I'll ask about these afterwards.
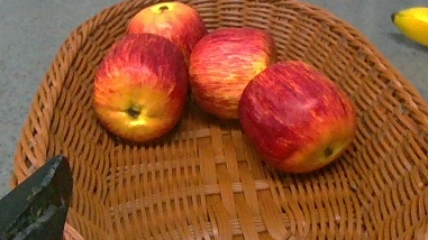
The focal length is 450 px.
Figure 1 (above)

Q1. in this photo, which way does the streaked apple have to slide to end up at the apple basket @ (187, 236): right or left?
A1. Left

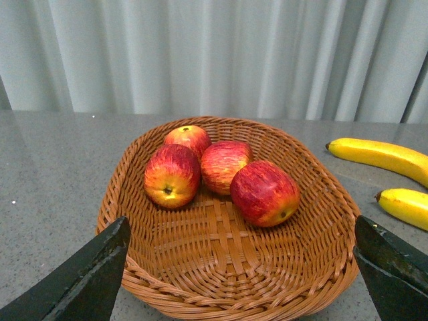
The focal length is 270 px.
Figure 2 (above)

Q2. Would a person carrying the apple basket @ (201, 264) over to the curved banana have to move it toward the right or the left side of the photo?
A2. Right

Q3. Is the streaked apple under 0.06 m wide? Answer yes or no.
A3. No

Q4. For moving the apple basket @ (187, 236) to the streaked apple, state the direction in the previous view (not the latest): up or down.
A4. Up

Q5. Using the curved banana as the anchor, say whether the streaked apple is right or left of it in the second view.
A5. Left

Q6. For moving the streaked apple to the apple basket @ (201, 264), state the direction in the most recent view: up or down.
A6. Down

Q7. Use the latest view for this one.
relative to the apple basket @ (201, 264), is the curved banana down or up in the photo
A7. Up

